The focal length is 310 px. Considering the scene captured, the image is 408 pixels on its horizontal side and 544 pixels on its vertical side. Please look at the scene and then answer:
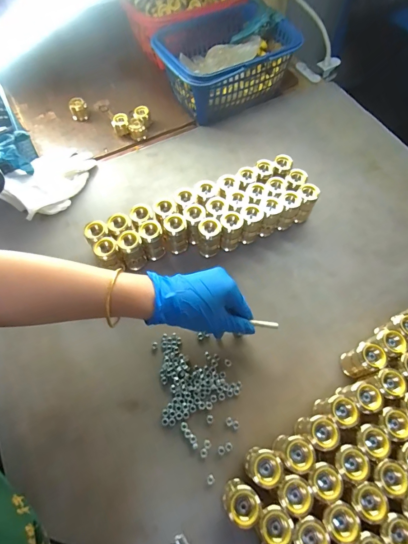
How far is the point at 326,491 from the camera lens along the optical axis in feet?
1.01

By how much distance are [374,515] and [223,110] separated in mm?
615

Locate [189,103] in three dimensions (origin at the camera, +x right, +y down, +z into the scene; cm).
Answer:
(-2.8, -32.5, 59.8)

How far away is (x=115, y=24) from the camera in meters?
0.63

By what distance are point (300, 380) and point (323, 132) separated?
1.477 ft

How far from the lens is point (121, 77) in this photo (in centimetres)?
68.9

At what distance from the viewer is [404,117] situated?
1.38m

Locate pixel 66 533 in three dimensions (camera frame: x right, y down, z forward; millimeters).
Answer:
(-139, 263, 330)

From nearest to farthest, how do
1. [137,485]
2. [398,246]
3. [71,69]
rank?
[137,485] < [398,246] < [71,69]

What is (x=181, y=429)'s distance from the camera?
14.77 inches

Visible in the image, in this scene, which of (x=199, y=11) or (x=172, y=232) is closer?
(x=172, y=232)

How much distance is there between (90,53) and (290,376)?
761 millimetres

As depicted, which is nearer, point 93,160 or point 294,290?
point 294,290

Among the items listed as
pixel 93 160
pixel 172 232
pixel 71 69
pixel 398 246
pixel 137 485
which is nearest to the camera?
pixel 137 485

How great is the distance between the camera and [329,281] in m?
0.46

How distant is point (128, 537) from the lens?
334 mm

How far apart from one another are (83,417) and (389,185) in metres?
0.58

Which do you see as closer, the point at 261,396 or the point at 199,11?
the point at 261,396

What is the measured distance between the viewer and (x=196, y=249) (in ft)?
1.60

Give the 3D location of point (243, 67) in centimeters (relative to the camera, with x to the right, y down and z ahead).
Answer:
(6.6, -33.9, 50.9)

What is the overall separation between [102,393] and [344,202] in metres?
0.47

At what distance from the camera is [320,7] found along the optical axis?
1.03 metres

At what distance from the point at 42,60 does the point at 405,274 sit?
82.1 cm
